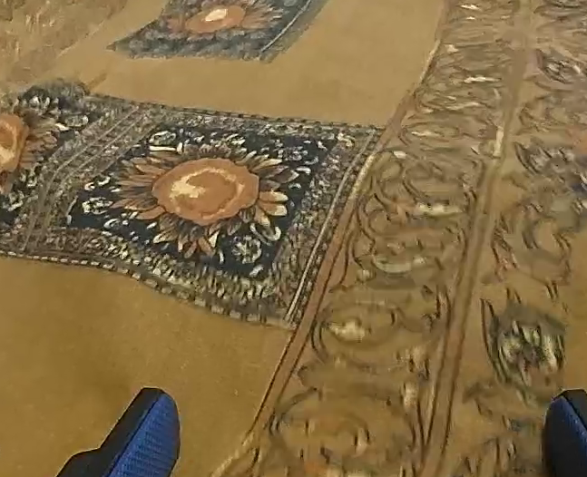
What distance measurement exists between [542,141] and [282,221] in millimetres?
86

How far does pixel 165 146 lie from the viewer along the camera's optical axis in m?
0.195

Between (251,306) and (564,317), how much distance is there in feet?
0.253

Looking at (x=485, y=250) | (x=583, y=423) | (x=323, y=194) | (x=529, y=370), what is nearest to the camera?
(x=583, y=423)

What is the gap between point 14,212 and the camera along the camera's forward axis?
18.2cm

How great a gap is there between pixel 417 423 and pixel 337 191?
79mm

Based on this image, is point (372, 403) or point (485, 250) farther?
point (485, 250)

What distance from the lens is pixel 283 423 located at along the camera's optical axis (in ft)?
0.380

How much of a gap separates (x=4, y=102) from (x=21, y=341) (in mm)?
156

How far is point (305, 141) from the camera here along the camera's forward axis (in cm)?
18.8

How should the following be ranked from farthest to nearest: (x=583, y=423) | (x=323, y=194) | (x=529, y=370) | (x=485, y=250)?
1. (x=323, y=194)
2. (x=485, y=250)
3. (x=529, y=370)
4. (x=583, y=423)

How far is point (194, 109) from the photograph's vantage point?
0.211 metres

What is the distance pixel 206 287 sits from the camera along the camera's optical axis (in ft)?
0.485

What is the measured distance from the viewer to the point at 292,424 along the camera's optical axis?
115 mm

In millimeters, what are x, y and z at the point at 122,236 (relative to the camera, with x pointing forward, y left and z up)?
(166, 52, 1)

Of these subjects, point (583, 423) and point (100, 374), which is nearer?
point (583, 423)

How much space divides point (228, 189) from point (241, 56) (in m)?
0.089

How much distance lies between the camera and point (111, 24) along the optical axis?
288 millimetres

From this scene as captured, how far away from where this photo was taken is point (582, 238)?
0.436 feet

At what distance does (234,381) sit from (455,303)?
0.056 metres

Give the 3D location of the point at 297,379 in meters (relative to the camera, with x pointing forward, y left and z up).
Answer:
(0.124, 0.000, -0.032)

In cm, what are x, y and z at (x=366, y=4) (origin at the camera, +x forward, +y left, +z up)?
(26.7, -3.5, 11.9)

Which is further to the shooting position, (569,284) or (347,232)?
(347,232)
